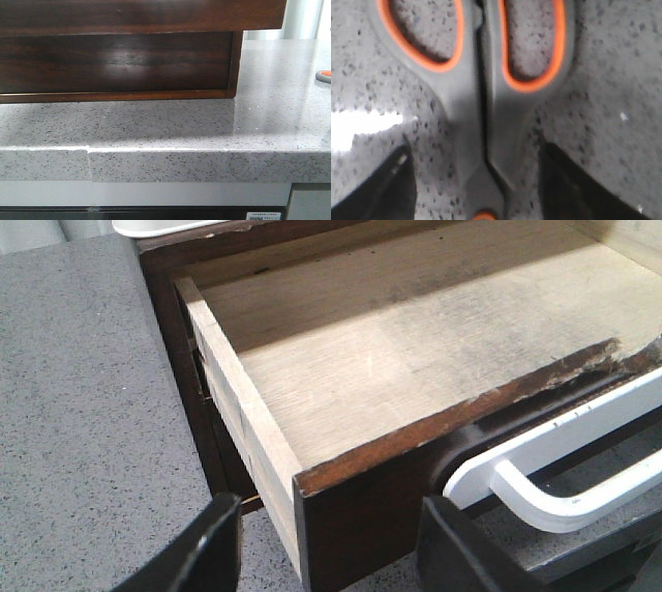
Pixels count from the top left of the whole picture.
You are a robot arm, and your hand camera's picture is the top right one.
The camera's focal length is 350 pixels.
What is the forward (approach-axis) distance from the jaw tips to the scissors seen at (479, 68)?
1.1 inches.
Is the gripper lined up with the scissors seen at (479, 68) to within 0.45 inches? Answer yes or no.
No.
